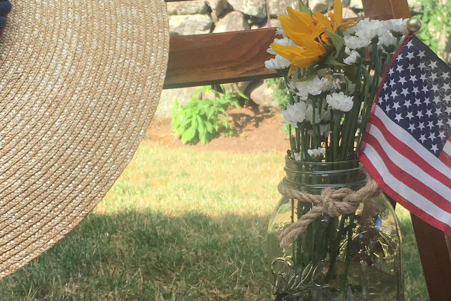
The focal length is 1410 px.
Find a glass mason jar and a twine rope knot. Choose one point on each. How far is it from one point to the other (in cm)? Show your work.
Glass mason jar: at (336, 281), depth ≈ 106.9 cm
Twine rope knot: at (323, 205), depth ≈ 104.3 cm
Gap across the image ≈ 5.9 cm
Depth gap = 106.9 - 104.3 = 2.6 cm
Distance = √(gap across the image² + depth gap²) = √(5.9² + 2.6²) = 6.4 cm
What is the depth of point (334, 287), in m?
1.068
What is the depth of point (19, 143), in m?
0.980
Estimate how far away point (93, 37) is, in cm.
104.4
